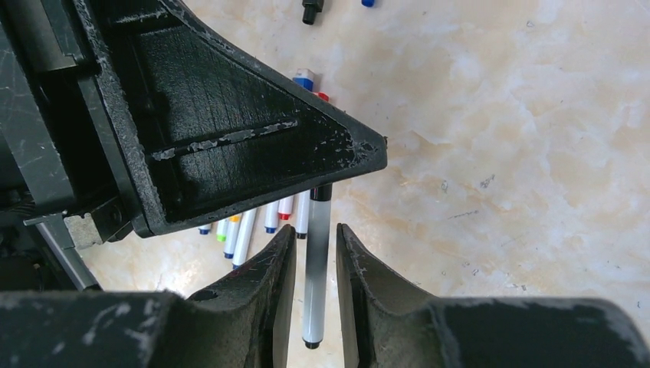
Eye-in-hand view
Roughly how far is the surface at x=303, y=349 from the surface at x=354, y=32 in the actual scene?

23.7 cm

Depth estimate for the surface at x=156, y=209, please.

9.7 cm

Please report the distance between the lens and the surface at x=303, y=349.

25.1 cm

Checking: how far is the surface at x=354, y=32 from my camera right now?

23.6 cm

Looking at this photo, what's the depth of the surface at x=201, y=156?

10.7 cm

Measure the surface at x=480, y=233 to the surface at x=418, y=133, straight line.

7.5 cm

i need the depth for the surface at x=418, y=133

22.1 cm

